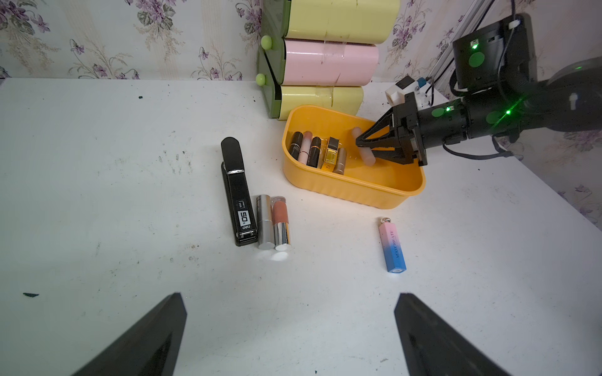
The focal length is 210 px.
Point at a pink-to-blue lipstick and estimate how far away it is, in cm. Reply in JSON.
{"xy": [392, 244], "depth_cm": 31.9}
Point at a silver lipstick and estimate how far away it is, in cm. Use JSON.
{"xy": [265, 221], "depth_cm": 29.8}
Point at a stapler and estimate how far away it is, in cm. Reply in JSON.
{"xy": [236, 191], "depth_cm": 29.0}
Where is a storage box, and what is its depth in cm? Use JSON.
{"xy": [351, 191], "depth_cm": 34.3}
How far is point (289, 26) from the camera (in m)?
0.32
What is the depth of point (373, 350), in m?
0.25
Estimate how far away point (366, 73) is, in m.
0.41
